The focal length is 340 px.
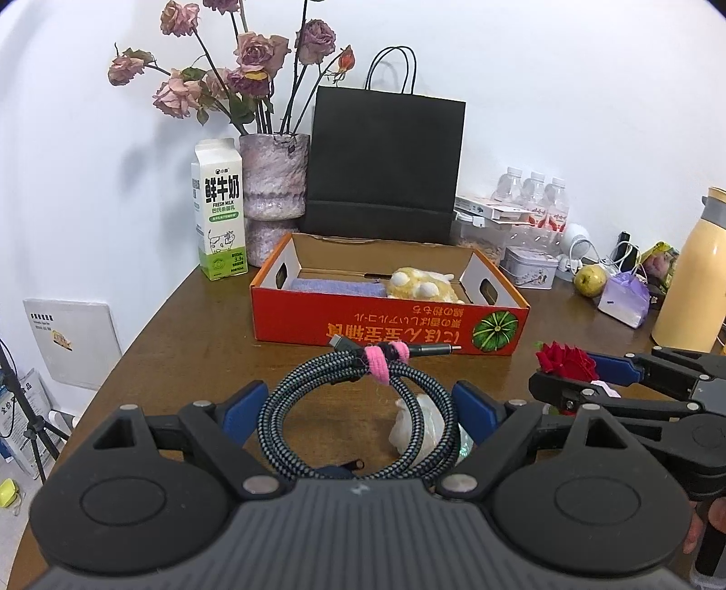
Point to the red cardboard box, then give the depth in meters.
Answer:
[385, 324], 0.377 meters

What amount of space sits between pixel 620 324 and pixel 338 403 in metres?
0.556

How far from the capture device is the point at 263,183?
0.511m

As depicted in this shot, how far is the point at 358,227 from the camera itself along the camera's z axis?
0.572m

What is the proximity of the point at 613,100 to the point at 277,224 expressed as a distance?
0.854 m

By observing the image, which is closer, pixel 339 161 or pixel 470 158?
pixel 339 161

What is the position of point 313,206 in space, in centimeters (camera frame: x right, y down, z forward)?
(-8.1, -16.3, 55.2)

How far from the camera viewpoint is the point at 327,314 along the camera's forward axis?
1.217ft

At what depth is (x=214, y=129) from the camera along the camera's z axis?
0.570m

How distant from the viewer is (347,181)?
1.775 ft

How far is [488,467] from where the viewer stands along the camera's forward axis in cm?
6.5

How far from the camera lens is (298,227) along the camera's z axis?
58.3cm

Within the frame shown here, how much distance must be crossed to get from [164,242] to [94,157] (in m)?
0.293

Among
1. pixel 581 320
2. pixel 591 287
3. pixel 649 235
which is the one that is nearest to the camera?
pixel 581 320

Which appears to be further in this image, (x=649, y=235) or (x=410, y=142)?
(x=649, y=235)

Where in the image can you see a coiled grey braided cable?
[359, 408]

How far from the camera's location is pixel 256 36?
0.336 meters

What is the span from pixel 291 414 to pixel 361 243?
34.2cm

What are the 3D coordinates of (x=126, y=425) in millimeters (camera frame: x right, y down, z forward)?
(-67, 35, 75)
